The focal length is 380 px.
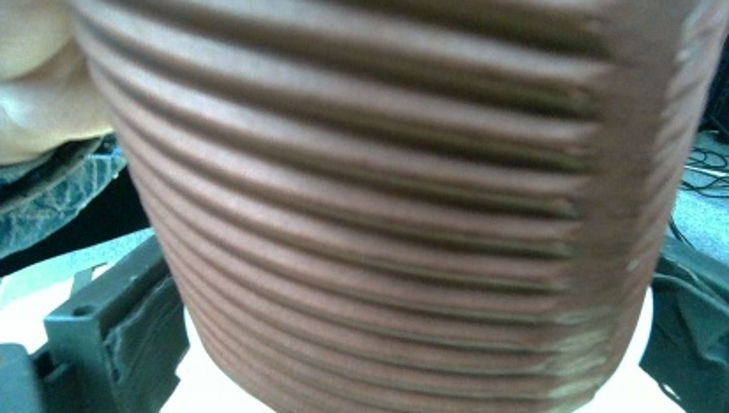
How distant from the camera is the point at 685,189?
1.476m

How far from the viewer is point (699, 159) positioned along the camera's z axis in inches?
63.49

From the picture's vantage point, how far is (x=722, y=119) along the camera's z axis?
1.670 m

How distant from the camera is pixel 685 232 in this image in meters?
1.299

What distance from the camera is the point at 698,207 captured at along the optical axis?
1.385 m

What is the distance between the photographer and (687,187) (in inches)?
58.27

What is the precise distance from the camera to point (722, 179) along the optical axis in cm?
150.0
